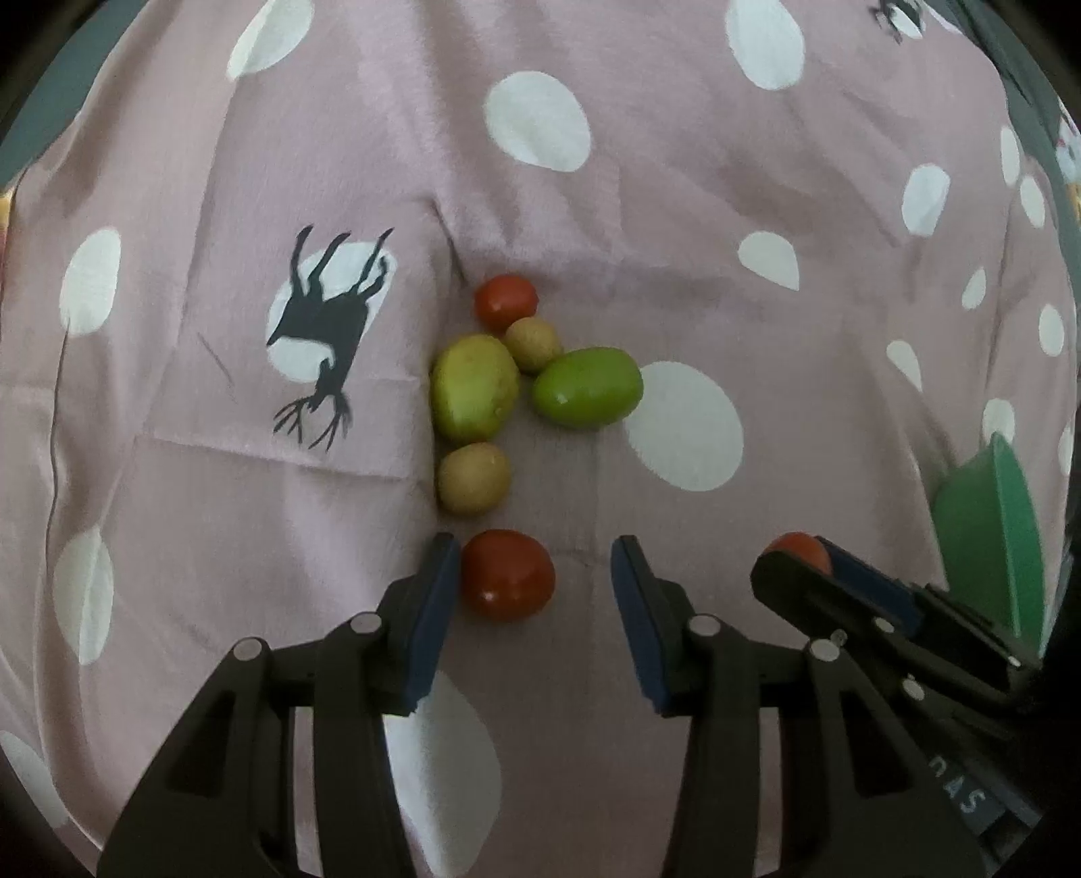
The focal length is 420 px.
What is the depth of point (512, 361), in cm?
15.3
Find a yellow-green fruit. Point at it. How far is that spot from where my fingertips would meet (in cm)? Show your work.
Where the fingertips would meet: pixel (540, 550), depth ≈ 13.1 cm
Yellow-green fruit: pixel (474, 376), depth ≈ 14.0 cm
Forward = object depth - fingertip depth = 14.0 - 13.1 = 0.9 cm
Right of the fingertips ≈ -2.3 cm
Down from the fingertips ≈ -5.7 cm
Total distance = sqrt(forward^2 + right^2 + down^2) = sqrt(0.9^2 + (-2.3)^2 + (-5.7)^2) = 6.2 cm
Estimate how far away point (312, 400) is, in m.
0.145
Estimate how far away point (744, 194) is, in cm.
22.5
